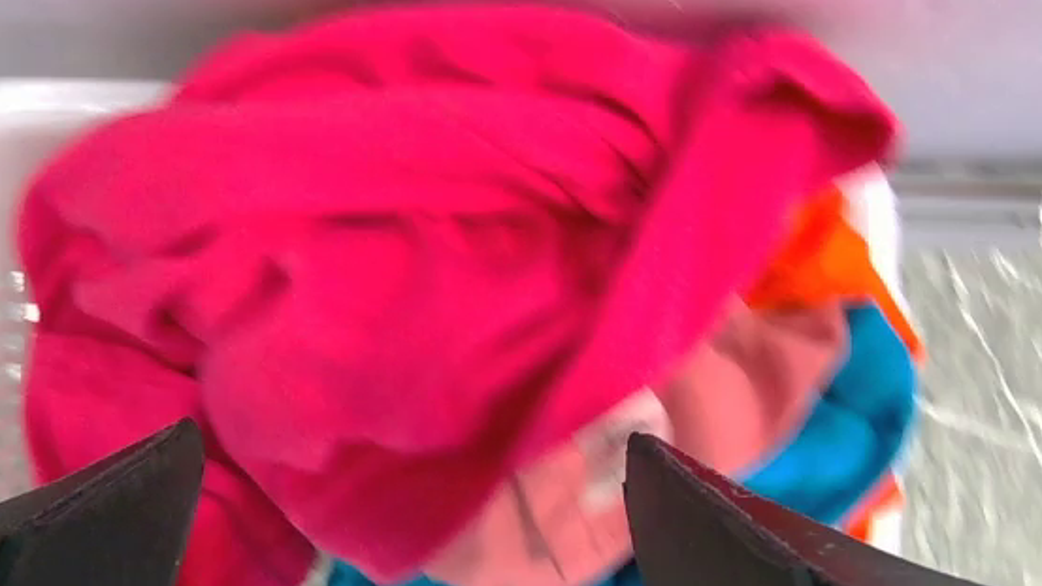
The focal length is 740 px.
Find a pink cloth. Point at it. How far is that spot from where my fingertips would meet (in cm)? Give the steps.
Where the fingertips would meet: at (410, 447), depth ≈ 14.9 cm
Pink cloth: at (402, 240), depth ≈ 18.6 cm
Forward = object depth − fingertip depth = 18.6 − 14.9 = 3.7 cm
Right of the fingertips ≈ -0.4 cm
Down from the fingertips ≈ -4.8 cm
Total distance = √(forward² + right² + down²) = √(3.7² + (-0.4)² + (-4.8)²) = 6.1 cm
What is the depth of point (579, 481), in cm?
20.3
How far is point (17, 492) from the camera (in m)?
0.247
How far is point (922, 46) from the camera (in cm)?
25.8
